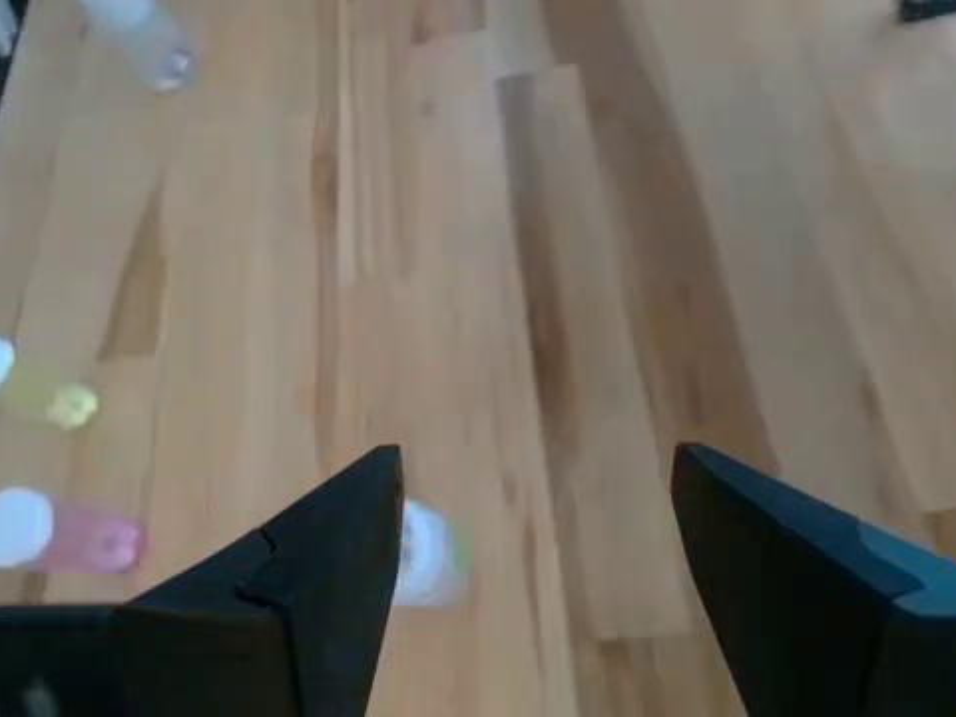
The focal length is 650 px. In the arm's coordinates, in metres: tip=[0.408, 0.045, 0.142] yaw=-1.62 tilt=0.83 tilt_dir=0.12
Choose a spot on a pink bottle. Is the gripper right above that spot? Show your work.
Pink bottle: pixel (32, 530)
Going straight down, the gripper lands at: (590, 582)
Gap right in the picture ≈ -0.187 m
Gap up in the picture ≈ 0.013 m
Picture right, in the arm's axes = (cos(yaw), sin(yaw)) = (cos(-1.62), sin(-1.62)) = (-0.049, -0.999)
Picture up, in the arm's axes = (-sin(yaw), cos(yaw)) = (0.999, -0.049)
Move = gap right · picture right + gap up · picture up = -0.187 · (-0.049, -0.999) + 0.013 · (0.999, -0.049) = (0.022, 0.186) m
New position = tip + move = (0.408, 0.045) + (0.022, 0.186) = (0.430, 0.231) m
Distance to move = √(0.022² + 0.186²) = 0.187 m
Lined up (within 0.02 m)? 0.187 ≥ 0.02, so no
